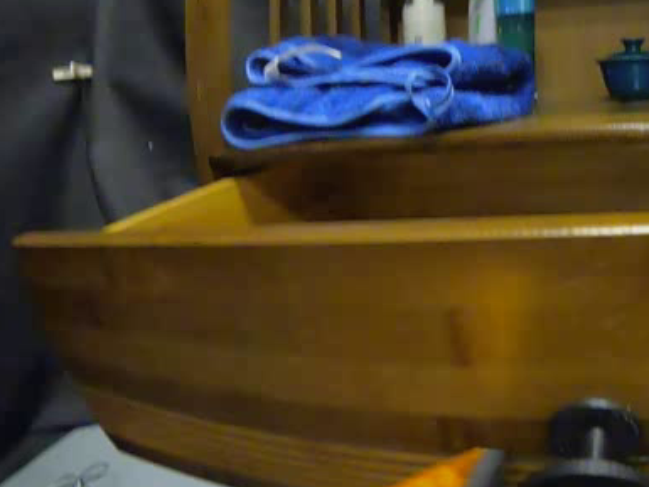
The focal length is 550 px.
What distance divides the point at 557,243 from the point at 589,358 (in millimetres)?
36

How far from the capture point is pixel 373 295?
150 millimetres

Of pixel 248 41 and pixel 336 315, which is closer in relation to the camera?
pixel 336 315

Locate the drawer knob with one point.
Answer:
(590,481)

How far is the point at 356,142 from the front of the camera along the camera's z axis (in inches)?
12.42

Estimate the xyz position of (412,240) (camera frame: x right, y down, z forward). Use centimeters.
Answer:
(2.2, -0.1, 13.9)

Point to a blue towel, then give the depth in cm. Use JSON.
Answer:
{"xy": [373, 90], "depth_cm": 31.2}

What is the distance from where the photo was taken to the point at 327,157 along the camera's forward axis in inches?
13.00

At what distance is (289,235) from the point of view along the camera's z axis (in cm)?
16.2

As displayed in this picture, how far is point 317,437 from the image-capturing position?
0.586ft

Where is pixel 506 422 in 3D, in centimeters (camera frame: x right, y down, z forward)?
(4.7, 5.8, 14.2)

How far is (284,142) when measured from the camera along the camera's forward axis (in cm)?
34.8

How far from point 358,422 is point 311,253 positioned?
0.203 ft

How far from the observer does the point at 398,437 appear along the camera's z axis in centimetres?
16.2

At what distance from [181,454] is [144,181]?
1176 millimetres

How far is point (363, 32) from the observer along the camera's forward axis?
0.561 m

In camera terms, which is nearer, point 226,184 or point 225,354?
point 225,354

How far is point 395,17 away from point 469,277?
22.39 inches

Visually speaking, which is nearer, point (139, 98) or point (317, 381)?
point (317, 381)
